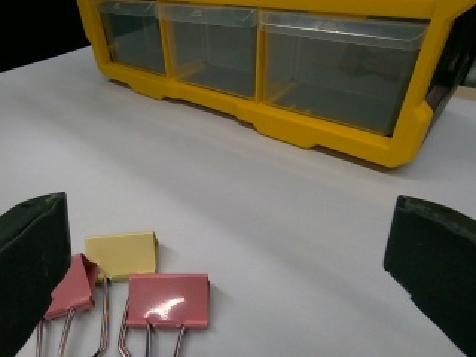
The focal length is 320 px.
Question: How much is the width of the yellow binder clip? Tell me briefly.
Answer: roughly 2.7 cm

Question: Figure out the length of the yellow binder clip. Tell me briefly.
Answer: Somewhere around 4.0 cm.

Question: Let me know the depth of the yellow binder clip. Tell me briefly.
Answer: Close to 19.0 cm.

